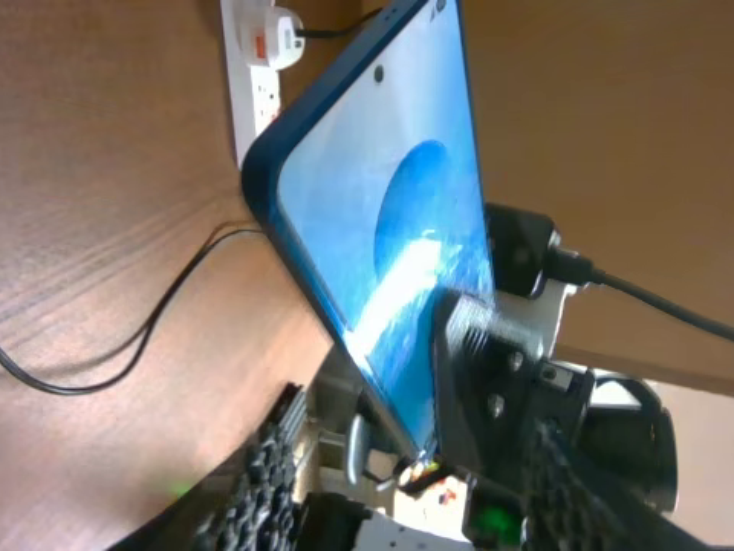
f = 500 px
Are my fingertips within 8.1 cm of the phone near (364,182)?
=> Yes
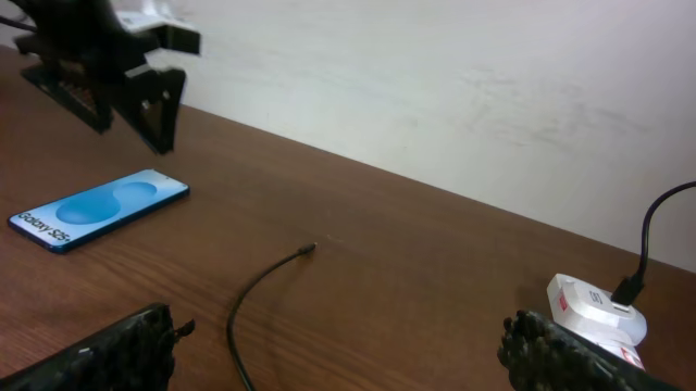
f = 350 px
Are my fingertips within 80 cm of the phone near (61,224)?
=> Yes
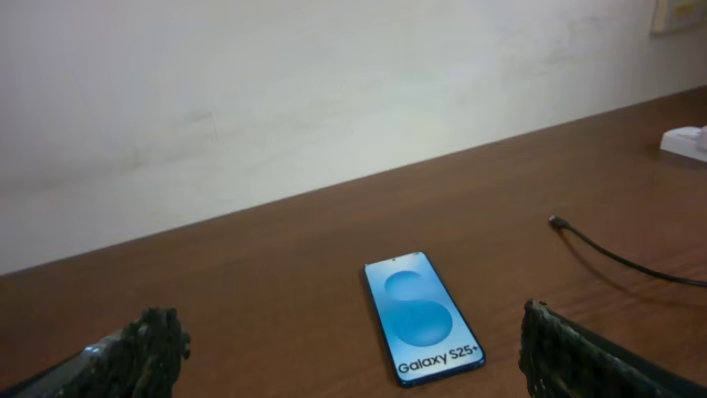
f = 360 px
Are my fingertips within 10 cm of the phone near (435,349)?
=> No
